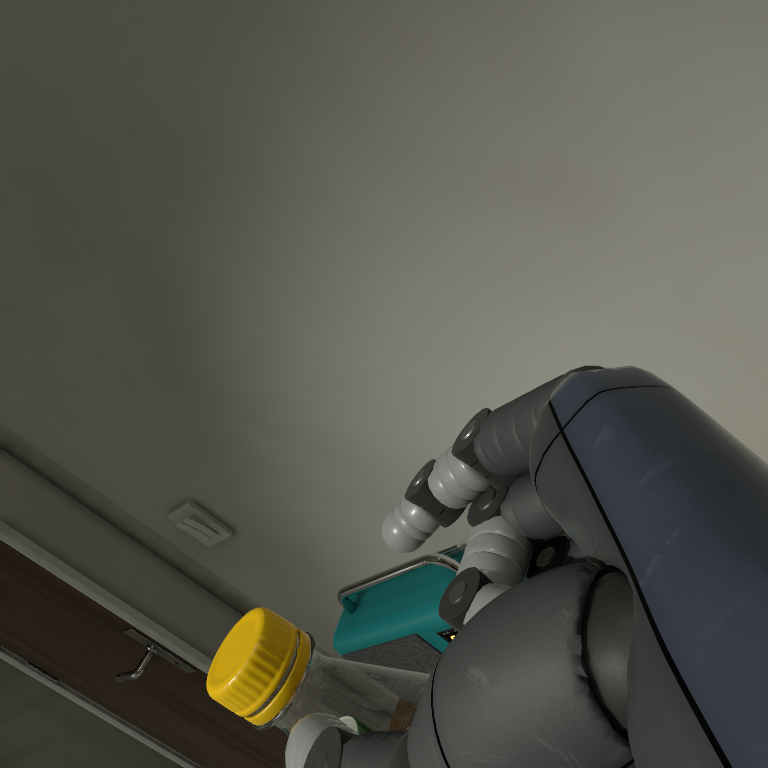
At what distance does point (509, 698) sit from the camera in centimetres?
9.4

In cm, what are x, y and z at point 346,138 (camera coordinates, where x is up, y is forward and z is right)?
(19.2, 54.3, -2.9)

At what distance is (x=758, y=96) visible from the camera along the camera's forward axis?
16.71 inches

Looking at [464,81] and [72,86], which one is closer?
[464,81]

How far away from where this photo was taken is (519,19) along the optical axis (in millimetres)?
441

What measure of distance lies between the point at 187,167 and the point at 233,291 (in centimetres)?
13.6

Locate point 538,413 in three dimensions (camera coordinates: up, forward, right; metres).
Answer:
(-0.006, 0.148, 0.033)

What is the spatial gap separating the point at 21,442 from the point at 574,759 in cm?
121.5

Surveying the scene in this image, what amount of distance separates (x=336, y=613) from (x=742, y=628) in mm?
1159

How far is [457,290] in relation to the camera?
0.608 meters

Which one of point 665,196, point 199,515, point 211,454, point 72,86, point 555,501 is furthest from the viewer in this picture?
point 199,515

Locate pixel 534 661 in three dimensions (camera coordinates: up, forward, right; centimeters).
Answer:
(-3.7, 9.3, 2.0)

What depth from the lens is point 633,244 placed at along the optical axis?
52.0 cm

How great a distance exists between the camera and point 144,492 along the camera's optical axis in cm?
110.4

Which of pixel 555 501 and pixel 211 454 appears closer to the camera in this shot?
pixel 555 501

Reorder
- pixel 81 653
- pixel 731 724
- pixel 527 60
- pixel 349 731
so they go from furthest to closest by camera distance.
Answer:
pixel 81 653
pixel 527 60
pixel 349 731
pixel 731 724

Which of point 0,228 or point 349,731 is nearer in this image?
point 349,731

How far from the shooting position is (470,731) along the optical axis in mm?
98

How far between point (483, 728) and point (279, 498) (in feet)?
2.929

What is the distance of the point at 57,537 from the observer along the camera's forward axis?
1179 millimetres

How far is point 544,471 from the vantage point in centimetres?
12.4

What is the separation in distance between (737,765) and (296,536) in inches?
39.11

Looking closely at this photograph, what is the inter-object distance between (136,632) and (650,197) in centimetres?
116.6
